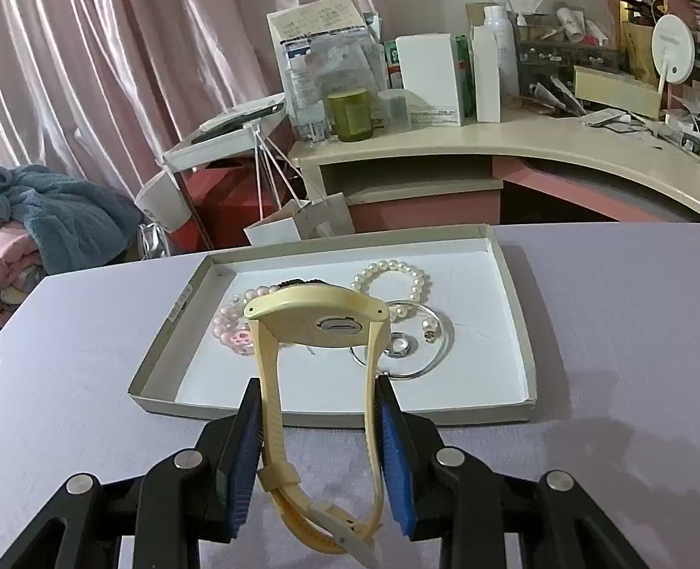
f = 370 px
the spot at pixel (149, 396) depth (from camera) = 26.8 centimeters
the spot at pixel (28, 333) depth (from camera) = 41.1 centimeters
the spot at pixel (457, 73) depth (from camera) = 60.9 centimeters
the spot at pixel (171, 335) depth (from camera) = 31.6 centimeters
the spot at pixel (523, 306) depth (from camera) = 28.3 centimeters
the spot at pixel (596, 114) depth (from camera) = 62.5 centimeters
